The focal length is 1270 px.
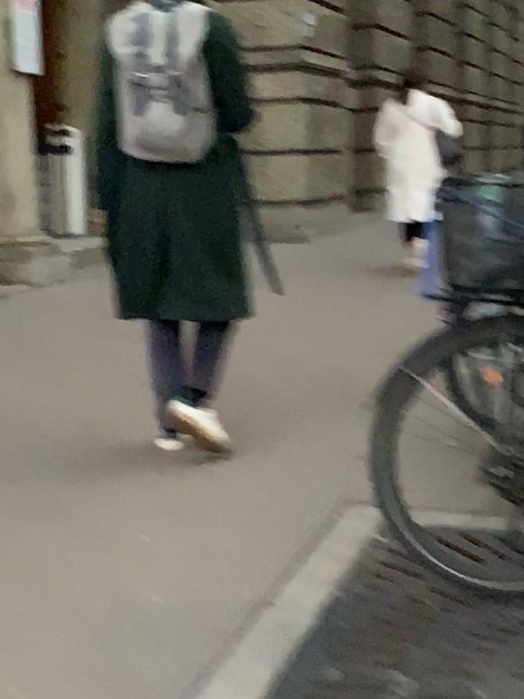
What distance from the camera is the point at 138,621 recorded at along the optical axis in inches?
119

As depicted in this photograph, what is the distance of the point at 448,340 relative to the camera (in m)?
3.19

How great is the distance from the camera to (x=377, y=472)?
3.17m

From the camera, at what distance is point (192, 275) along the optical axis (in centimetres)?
435

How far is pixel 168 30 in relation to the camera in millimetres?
4189

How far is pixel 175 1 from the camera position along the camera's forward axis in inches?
169

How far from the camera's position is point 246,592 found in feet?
10.6
